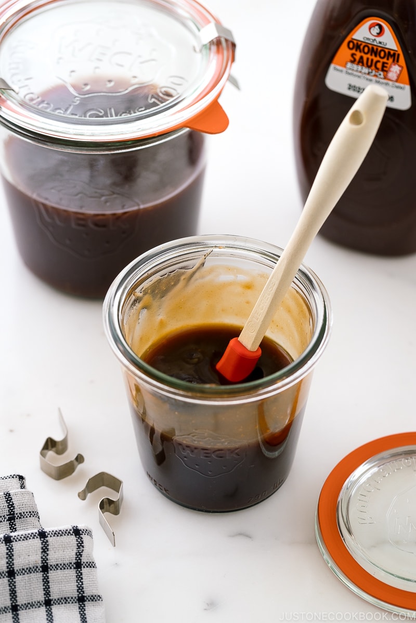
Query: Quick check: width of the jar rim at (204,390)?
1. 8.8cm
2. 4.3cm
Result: 1
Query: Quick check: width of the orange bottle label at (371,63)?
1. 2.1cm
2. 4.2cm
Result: 2
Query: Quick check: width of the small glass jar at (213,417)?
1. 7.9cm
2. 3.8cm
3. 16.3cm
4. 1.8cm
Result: 1
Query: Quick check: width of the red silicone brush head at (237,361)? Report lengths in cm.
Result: 1.9cm.
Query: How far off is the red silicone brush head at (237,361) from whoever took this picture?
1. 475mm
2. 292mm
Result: 1
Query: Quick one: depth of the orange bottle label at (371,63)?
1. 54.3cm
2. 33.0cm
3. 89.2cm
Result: 1
